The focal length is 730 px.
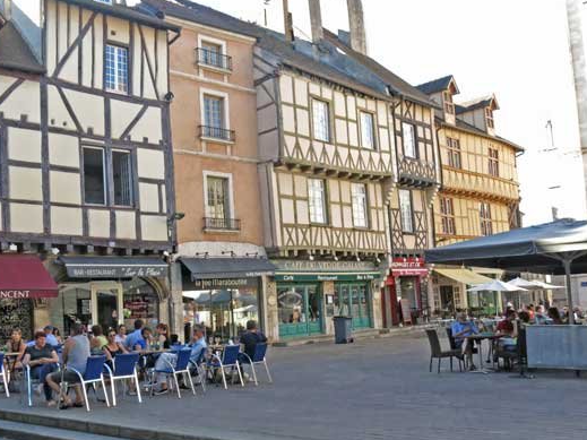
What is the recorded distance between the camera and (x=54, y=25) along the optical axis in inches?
719

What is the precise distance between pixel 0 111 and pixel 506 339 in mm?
12345

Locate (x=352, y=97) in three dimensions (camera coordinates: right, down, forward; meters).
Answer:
(2.08, -4.34, 26.29)

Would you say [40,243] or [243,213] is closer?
[40,243]

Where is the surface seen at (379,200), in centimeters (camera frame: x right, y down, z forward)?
(319, -71, 2742)

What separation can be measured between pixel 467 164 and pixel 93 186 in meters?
19.8

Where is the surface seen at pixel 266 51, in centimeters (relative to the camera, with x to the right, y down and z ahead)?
(-88, -543, 2376)

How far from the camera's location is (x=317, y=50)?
1147 inches

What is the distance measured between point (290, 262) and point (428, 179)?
852 centimetres

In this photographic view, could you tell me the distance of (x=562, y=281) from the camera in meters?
32.9

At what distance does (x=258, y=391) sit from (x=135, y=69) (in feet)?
39.7

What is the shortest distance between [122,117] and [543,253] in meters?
12.3

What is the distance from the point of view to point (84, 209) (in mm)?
18202

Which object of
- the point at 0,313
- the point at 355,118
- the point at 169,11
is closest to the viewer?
the point at 0,313

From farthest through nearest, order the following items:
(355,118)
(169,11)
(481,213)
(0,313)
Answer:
(481,213) > (355,118) > (169,11) > (0,313)

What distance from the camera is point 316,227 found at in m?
24.5

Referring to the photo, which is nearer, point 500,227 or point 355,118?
point 355,118

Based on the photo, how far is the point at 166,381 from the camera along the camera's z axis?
1141 cm

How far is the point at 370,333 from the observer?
85.5 feet

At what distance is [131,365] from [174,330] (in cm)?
1014

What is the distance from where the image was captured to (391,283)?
2836cm

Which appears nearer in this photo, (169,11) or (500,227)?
(169,11)

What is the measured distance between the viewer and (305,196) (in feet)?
79.8
